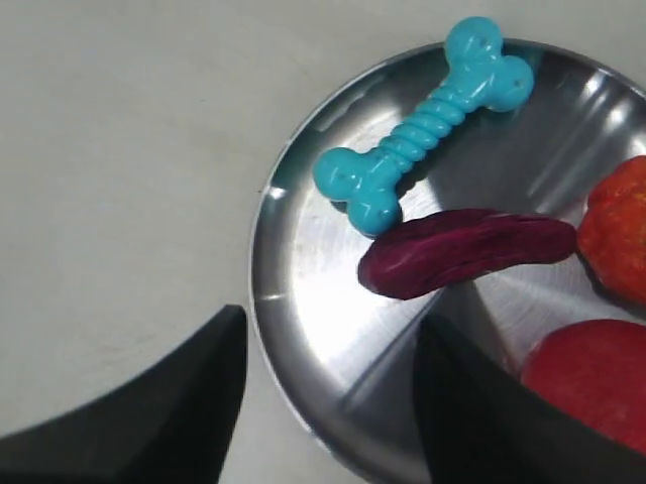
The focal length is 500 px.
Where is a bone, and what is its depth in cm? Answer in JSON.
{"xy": [424, 125], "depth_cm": 28.3}
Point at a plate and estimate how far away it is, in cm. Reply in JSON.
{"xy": [323, 304], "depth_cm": 30.5}
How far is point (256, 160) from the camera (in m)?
0.34
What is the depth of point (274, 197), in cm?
32.2
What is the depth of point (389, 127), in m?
0.31
